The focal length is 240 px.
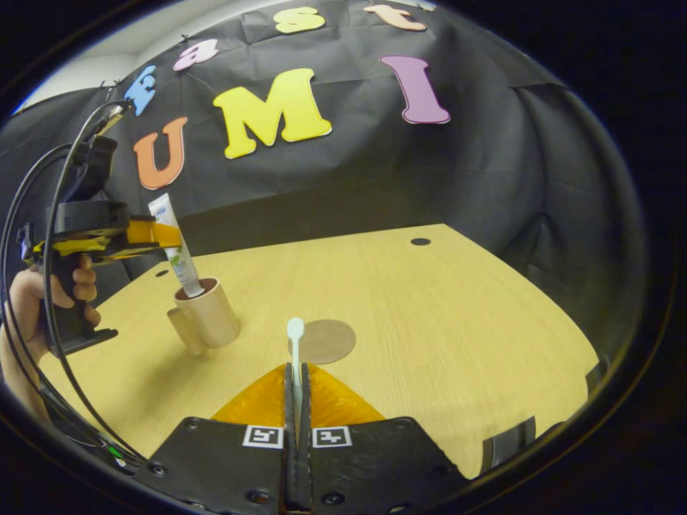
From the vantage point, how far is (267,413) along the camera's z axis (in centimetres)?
7.5

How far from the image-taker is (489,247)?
69.1 centimetres

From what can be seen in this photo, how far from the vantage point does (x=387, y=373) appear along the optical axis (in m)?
0.222

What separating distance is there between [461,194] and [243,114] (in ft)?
2.490

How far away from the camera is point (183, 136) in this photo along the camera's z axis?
1.939ft

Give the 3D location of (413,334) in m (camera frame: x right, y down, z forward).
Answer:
(0.096, 0.112, 0.277)

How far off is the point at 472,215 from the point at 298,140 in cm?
60.5

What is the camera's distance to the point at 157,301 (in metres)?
0.433

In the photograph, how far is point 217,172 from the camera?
637 millimetres

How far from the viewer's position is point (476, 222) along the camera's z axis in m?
0.663

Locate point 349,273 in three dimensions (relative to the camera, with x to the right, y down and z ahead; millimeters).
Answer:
(13, 37, 467)

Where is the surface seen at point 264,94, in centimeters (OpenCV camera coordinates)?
(-22.2, -61.9, 53.9)

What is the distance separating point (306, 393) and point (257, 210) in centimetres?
69.3

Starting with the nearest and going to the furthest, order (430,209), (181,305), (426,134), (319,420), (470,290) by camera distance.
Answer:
(319,420) < (181,305) < (470,290) < (426,134) < (430,209)

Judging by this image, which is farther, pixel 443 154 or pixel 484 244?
pixel 484 244

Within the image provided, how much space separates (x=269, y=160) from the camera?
2.046 feet

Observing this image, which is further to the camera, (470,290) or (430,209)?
(430,209)

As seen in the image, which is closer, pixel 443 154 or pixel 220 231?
pixel 443 154

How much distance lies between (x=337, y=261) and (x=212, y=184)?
52.9 cm

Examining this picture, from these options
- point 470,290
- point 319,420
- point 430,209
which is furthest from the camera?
point 430,209

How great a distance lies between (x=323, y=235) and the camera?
2.375 feet

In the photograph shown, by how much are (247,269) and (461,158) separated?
0.741 m

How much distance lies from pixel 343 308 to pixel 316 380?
0.242 meters
